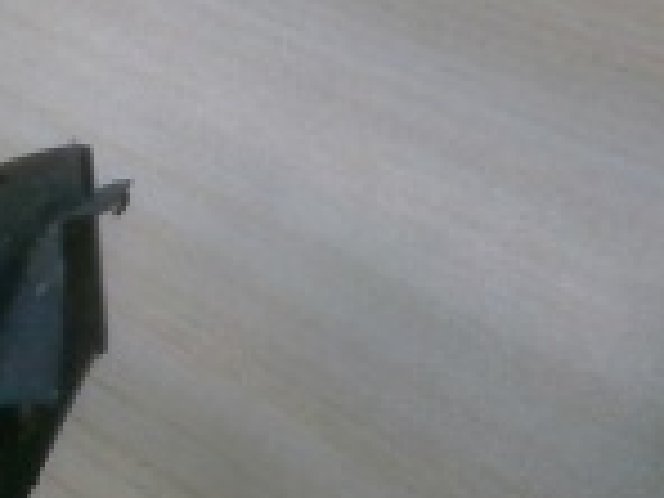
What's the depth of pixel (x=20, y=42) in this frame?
14.9cm.
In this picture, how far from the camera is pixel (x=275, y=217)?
13.6cm.
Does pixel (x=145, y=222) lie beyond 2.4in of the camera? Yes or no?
Yes.
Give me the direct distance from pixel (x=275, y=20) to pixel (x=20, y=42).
4.0cm.
